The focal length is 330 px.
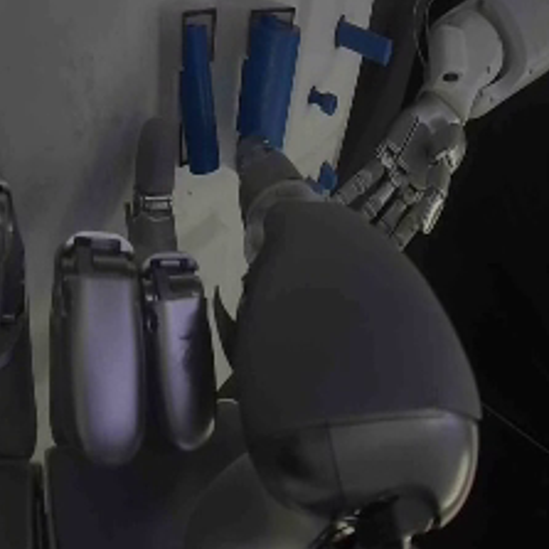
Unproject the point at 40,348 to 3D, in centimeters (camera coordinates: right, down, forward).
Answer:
(-10.5, 3.1, 12.6)

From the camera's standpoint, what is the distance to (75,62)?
3.53 inches

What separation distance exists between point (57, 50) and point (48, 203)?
47 millimetres

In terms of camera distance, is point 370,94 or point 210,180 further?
point 370,94

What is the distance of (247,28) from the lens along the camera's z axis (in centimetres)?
13.4

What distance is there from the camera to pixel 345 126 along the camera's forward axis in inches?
14.01

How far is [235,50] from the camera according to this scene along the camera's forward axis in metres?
0.14

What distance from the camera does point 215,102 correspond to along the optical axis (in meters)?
0.14

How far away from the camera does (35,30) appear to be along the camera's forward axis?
73 millimetres

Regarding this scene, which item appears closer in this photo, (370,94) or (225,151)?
(225,151)

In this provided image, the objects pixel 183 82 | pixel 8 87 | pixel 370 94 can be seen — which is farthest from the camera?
pixel 370 94

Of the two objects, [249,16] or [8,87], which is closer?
[8,87]

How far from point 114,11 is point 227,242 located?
147mm

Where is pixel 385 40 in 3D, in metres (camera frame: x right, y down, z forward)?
(0.088, -0.135, 0.217)

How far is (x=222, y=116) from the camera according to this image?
15.2 centimetres

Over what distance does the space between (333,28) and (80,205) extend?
0.21 m

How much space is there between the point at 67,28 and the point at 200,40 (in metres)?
0.05

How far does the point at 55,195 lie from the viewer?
4.20 inches

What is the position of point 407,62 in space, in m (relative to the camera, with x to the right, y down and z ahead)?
(0.262, -0.306, 0.550)

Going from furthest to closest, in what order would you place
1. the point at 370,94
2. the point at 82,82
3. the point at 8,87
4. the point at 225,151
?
the point at 370,94 → the point at 225,151 → the point at 82,82 → the point at 8,87

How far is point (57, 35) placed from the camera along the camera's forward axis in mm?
80

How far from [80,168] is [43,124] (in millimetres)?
23
